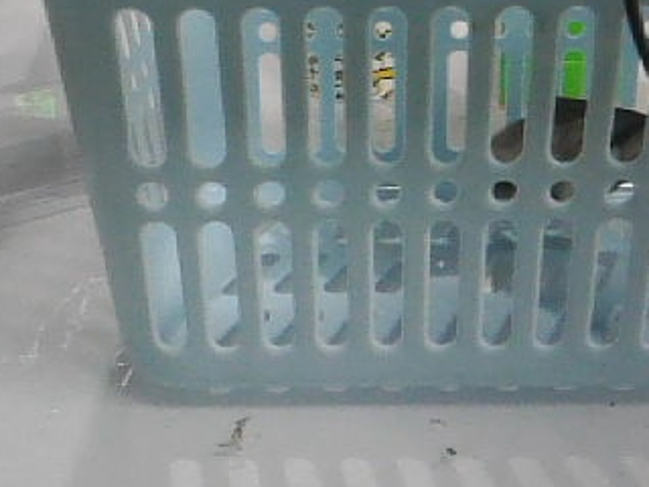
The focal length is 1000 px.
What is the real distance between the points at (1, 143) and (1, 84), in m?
0.122
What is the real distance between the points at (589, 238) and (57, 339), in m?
0.222
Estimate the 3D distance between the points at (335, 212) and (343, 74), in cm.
4.8
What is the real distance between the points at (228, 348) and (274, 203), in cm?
6.2
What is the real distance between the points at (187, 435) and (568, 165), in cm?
16.5
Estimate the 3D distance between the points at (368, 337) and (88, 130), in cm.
11.9
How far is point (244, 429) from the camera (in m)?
0.359
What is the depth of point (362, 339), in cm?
35.3
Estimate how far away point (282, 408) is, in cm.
36.9
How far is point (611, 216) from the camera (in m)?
0.327
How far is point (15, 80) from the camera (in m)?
0.703
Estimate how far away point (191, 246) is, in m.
0.334
